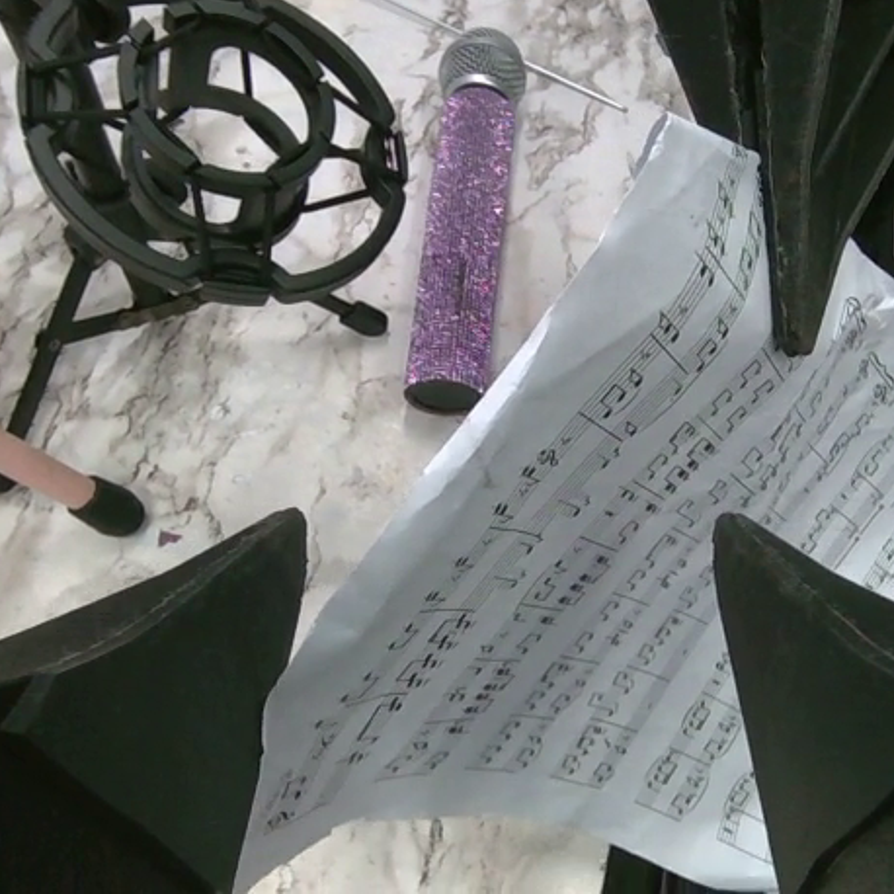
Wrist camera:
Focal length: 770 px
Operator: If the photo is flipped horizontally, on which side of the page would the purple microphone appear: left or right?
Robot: Right
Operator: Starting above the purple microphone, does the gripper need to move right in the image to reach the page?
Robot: Yes
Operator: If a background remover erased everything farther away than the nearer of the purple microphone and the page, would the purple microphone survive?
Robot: No
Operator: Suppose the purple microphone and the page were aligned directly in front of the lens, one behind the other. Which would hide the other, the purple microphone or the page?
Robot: The page
